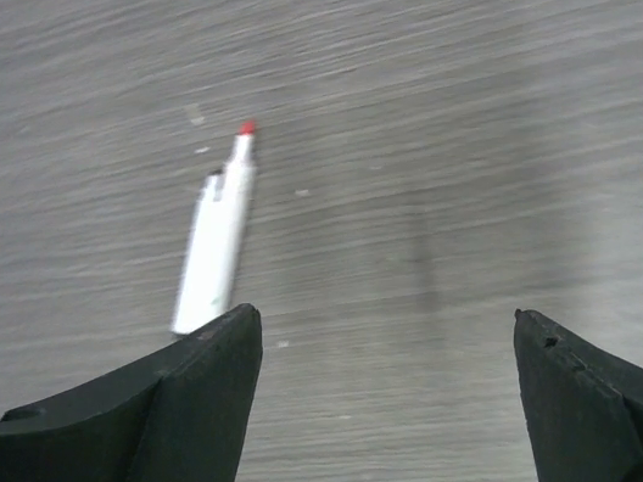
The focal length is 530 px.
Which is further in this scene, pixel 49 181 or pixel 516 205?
pixel 49 181

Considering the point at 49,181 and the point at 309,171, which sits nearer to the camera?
the point at 309,171

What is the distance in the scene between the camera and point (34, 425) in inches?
2.70

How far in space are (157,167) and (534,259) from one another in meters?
0.187

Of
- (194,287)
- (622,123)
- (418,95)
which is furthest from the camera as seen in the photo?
(194,287)

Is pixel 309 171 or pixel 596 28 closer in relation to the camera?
pixel 596 28

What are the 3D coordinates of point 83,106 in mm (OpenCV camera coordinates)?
(-120, -69, 289)

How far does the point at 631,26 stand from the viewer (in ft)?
0.650

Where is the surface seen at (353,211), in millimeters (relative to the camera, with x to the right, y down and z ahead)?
(16, -14, 242)

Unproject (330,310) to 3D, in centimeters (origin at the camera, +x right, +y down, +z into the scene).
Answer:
(0.5, 3.3, 24.8)

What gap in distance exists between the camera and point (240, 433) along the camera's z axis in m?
0.132

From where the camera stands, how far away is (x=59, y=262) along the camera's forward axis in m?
0.299

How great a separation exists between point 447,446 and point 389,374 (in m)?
0.042

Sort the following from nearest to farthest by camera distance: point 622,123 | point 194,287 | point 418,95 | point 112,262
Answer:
1. point 622,123
2. point 418,95
3. point 194,287
4. point 112,262

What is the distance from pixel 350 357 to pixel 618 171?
0.143m

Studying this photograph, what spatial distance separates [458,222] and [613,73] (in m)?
0.087

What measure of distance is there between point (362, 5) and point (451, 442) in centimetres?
20.1

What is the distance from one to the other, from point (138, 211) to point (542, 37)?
0.209 m

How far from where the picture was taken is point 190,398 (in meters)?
0.101

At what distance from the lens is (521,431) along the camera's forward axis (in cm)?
22.0

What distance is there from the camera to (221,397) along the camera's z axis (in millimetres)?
118

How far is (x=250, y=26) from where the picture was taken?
256 millimetres

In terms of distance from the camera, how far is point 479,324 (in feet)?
0.736
